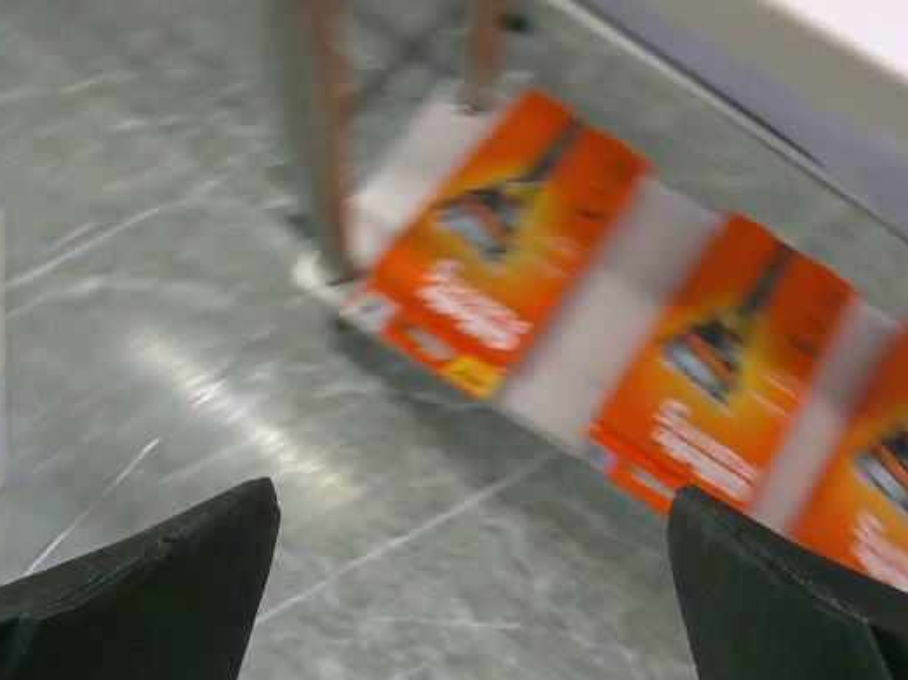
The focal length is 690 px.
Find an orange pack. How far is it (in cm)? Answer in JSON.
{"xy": [465, 287], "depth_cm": 40.0}
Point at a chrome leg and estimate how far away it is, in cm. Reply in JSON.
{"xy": [310, 68], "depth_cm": 25.7}
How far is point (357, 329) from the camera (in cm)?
47.7
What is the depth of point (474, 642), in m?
0.42
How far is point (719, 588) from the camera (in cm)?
11.6
